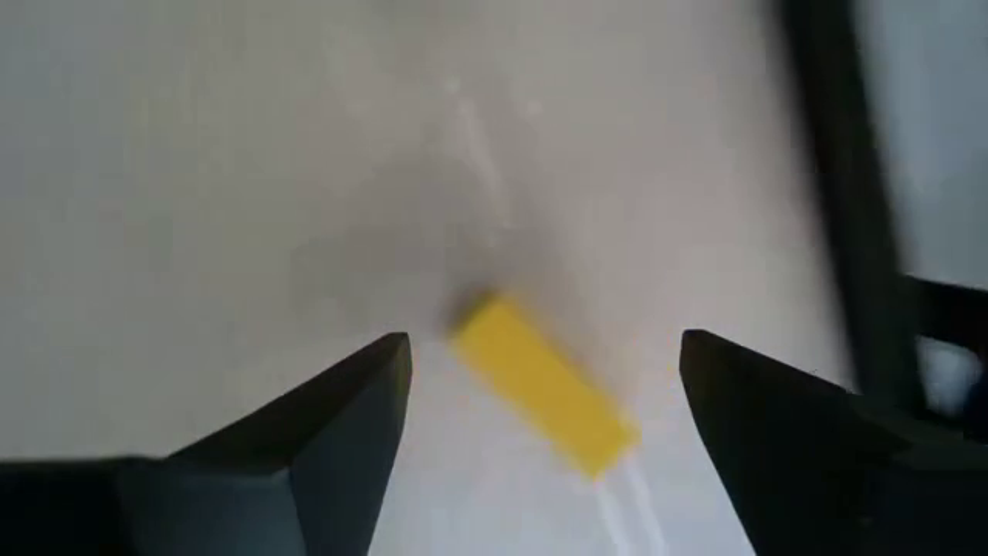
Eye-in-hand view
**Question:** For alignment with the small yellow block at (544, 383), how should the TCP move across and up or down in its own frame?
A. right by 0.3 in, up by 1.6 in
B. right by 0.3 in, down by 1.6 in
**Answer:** B.

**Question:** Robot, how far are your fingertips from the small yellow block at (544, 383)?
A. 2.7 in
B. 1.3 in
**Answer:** A.

